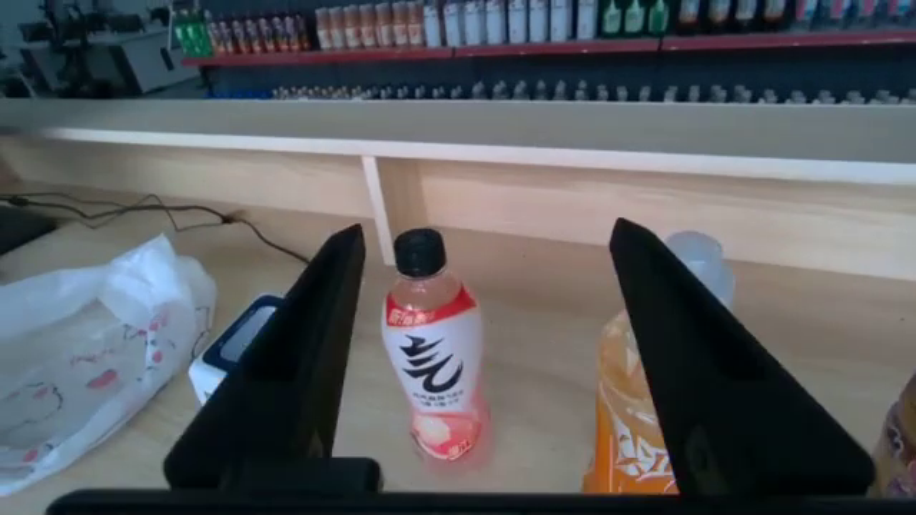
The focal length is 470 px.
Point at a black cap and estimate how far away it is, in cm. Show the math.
Location: (420, 253)
Endpoints: (395, 255), (444, 250)
Size in pixels = sqrt((444 - 395)^2 + (255 - 250)^2) = 49 px
Real size: about 2.8 cm
Distance from the camera = focal length * real size / size in pixels = 470 * 2.8 / 49 = 26.9 cm
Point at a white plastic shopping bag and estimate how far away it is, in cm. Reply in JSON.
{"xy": [79, 351], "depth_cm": 52.4}
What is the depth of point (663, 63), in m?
1.736
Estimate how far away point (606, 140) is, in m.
0.440
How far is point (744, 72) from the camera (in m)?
1.646
